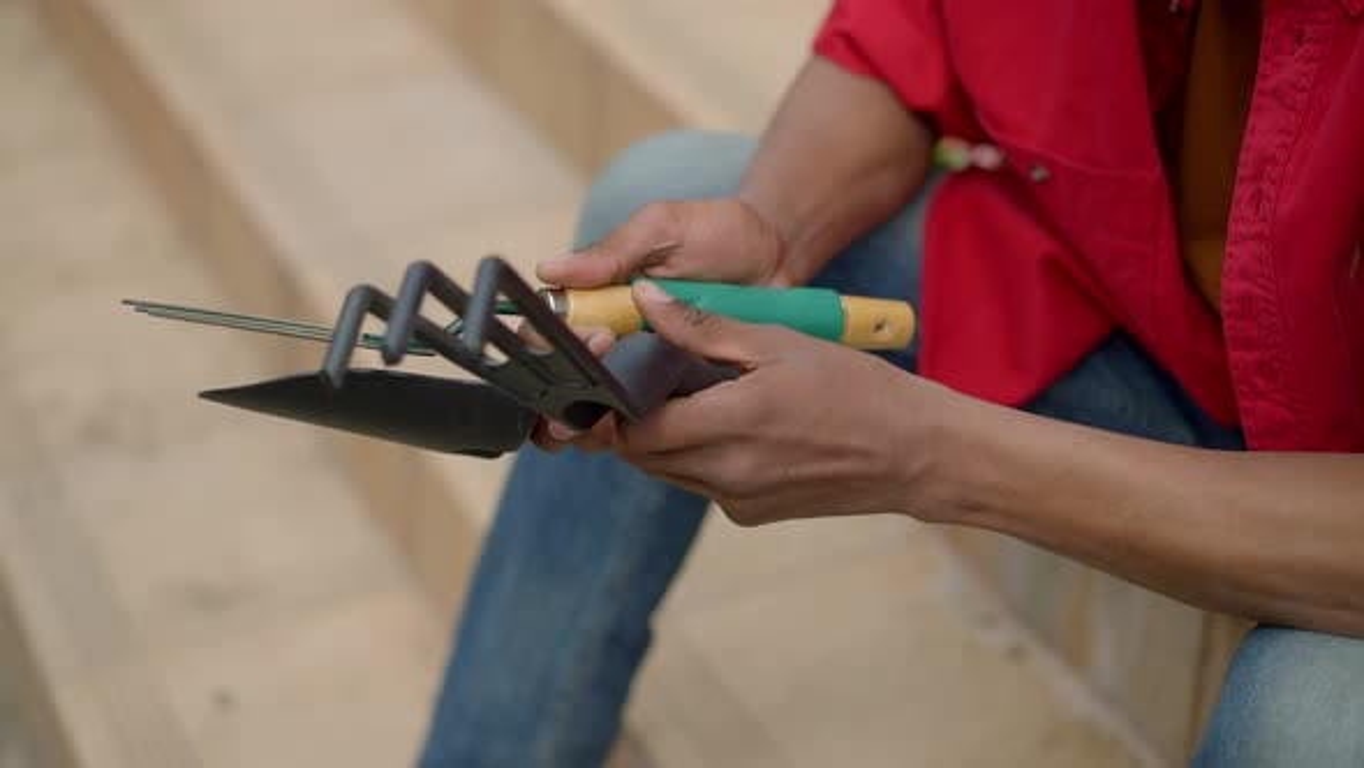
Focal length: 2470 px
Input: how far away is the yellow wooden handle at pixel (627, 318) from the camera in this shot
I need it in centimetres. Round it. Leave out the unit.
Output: 91
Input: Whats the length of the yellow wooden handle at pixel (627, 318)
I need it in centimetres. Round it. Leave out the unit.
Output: 14
